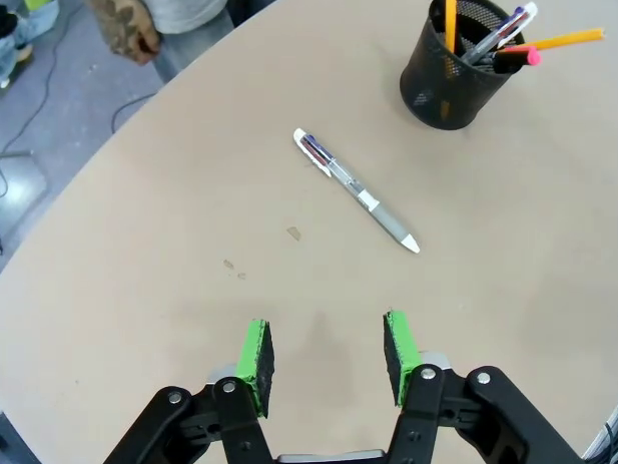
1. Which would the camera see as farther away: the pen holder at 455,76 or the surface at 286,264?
The surface at 286,264 is the more distant one.
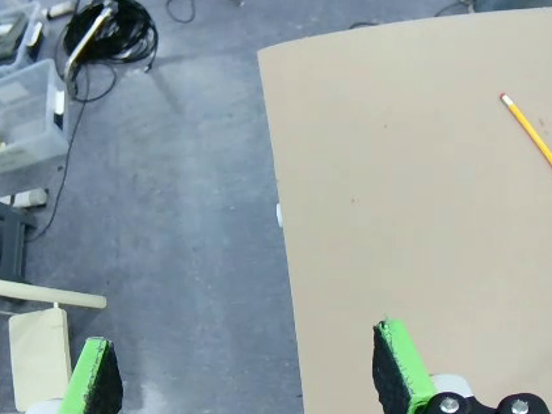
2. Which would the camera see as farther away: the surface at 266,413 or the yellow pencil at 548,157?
The surface at 266,413 is the more distant one.
